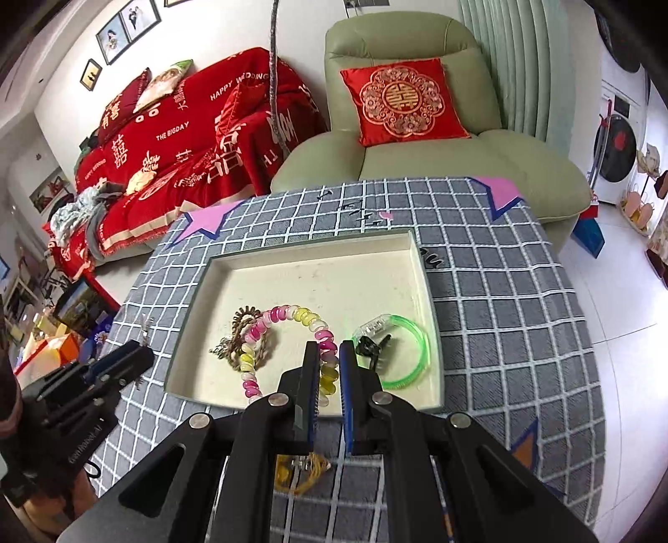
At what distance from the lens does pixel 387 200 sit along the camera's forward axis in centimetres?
39.7

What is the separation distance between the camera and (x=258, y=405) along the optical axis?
74mm

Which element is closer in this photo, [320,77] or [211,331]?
[211,331]

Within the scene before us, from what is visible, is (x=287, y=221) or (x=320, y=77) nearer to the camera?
(x=287, y=221)

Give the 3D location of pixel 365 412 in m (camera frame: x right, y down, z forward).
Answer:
(0.012, 0.041, 0.074)

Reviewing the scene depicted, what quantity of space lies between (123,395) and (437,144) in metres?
1.029

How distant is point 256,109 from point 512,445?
1.290 metres

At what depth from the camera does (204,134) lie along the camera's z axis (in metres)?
1.221

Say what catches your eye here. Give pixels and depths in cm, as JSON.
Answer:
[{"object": "tray", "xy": [317, 272], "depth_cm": 33.1}]

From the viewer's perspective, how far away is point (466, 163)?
60.3cm

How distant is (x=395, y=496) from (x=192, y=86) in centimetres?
180.4

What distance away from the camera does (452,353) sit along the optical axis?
22.7cm

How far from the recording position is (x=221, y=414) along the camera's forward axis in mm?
238

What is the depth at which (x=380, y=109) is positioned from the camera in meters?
0.745

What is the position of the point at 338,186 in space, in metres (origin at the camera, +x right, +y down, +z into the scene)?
(0.022, -0.185, 0.454)

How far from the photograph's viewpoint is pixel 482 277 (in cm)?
27.2

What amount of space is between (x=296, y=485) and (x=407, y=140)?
3.109 feet

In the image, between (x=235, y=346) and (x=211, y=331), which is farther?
(x=211, y=331)
